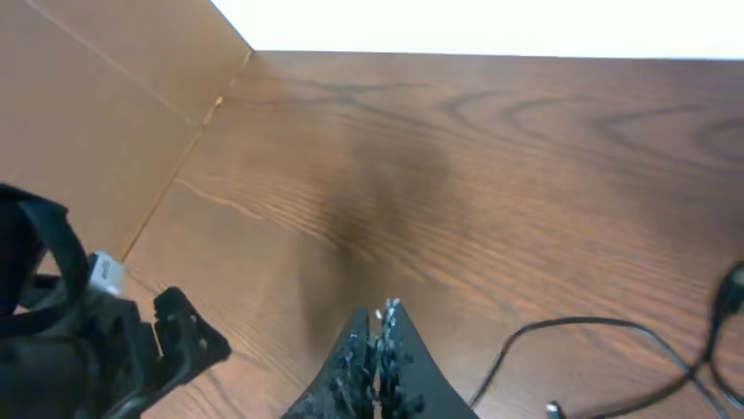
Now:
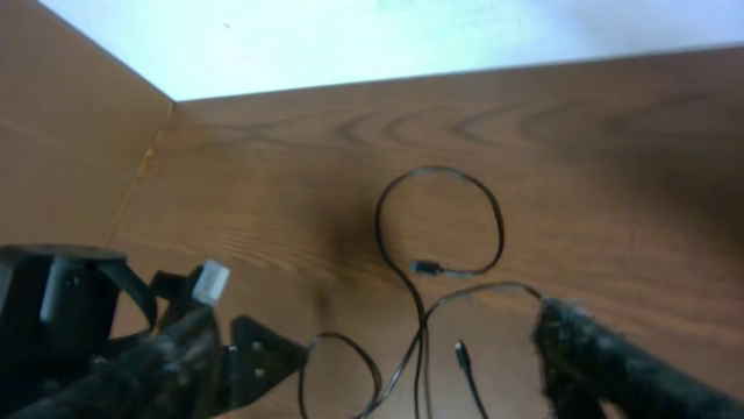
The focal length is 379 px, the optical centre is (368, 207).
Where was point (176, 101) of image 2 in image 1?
[254, 50]
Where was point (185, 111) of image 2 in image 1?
[262, 61]
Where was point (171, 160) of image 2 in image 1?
[241, 111]
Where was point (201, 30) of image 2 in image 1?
out of view
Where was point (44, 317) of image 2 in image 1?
moved
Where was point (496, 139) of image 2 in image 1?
[651, 146]
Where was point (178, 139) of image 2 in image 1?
[251, 90]
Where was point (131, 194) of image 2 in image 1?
[195, 142]
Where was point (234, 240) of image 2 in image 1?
[301, 211]
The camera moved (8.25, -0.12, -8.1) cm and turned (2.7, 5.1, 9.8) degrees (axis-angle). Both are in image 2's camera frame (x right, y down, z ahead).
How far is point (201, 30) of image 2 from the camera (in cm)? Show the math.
Match in image 1: out of view, so can't triangulate
Depth ≈ 65.1 cm
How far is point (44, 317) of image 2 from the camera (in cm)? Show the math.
Match in image 1: it moved, so can't triangulate
Depth ≈ 21.9 cm
